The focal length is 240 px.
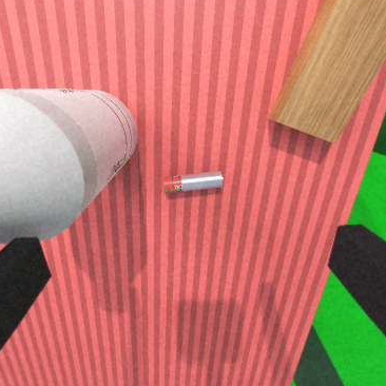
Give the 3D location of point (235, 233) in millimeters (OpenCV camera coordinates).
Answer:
(41, 40, 241)

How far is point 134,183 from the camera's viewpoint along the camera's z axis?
219 mm

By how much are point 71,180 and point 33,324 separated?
29.1 cm

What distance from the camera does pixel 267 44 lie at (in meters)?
0.179

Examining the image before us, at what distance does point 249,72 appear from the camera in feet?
0.610

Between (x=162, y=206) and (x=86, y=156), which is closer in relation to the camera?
(x=86, y=156)

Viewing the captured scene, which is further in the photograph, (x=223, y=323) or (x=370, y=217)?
(x=370, y=217)

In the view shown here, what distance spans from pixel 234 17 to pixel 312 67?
0.212 feet

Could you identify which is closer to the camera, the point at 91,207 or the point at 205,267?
the point at 91,207

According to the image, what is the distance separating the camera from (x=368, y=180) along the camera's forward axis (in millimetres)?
1017

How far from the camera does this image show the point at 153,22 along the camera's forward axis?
0.565 feet

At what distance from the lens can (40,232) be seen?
0.098m

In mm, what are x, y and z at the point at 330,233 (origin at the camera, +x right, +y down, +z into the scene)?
(132, 39, 242)

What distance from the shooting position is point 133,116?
0.197 m

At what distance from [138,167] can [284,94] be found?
0.129 m

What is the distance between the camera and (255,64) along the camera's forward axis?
0.604 ft

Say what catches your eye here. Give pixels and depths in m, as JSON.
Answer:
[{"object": "bottle", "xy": [10, 167], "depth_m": 0.078}, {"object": "battery", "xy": [193, 181], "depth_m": 0.205}, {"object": "block", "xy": [342, 58], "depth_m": 0.162}]

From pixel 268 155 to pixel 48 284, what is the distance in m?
0.265
